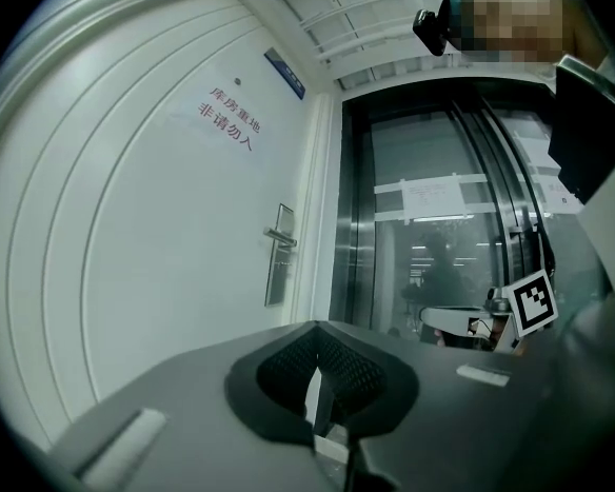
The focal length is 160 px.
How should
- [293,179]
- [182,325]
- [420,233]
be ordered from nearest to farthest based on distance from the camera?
[182,325] < [293,179] < [420,233]

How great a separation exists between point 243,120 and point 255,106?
89mm

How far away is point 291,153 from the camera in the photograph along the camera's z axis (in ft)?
1.831

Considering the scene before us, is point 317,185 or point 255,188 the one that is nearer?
point 255,188

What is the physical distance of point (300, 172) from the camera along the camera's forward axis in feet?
2.007

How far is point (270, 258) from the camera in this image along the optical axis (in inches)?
19.03

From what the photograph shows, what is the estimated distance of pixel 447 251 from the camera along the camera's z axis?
1.975 ft

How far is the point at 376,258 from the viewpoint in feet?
2.598

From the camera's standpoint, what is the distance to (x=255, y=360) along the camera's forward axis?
62 millimetres

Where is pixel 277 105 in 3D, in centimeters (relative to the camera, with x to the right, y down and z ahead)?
(-12.0, -53.1, 48.3)

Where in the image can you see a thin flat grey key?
(330, 447)

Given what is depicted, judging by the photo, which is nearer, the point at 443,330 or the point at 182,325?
the point at 443,330

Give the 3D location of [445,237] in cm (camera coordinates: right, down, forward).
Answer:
(66.9, -4.1, 61.4)

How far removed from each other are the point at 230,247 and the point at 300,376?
35.5 cm

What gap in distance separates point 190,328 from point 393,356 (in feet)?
1.269

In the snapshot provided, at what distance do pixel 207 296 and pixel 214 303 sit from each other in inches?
0.97

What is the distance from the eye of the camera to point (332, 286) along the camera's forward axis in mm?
756

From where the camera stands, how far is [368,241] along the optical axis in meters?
0.830
